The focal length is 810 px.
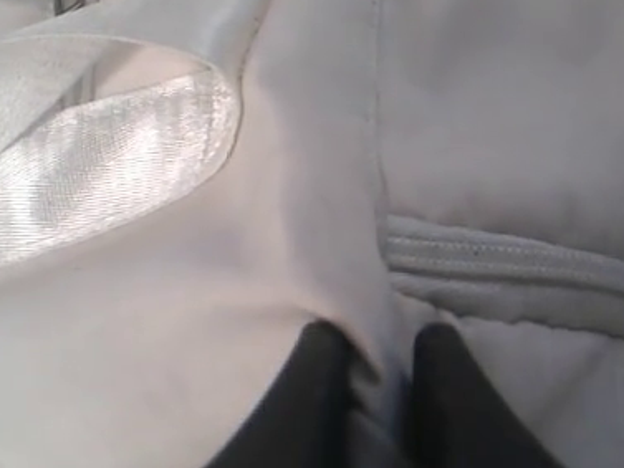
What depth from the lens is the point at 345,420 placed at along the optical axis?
104mm

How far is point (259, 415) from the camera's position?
0.304 feet

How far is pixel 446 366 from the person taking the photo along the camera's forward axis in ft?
0.33

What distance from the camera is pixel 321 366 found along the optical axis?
103 mm

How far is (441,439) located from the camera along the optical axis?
0.09m
